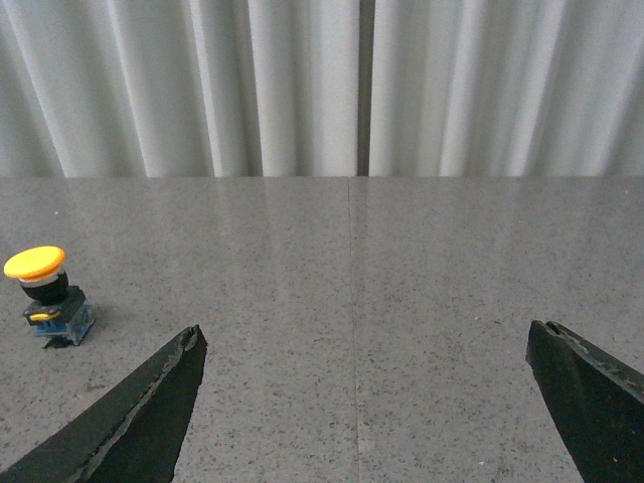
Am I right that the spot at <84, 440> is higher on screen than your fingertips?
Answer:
No.
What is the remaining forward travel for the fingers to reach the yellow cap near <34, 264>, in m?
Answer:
Close to 0.166 m.
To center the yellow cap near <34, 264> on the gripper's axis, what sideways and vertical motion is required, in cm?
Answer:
The alignment correction needed for the yellow cap near <34, 264> in the gripper's frame is 21.7 cm to the left and 8.6 cm down.
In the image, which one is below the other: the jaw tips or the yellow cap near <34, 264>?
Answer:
The jaw tips appear below the yellow cap near <34, 264> in the image.
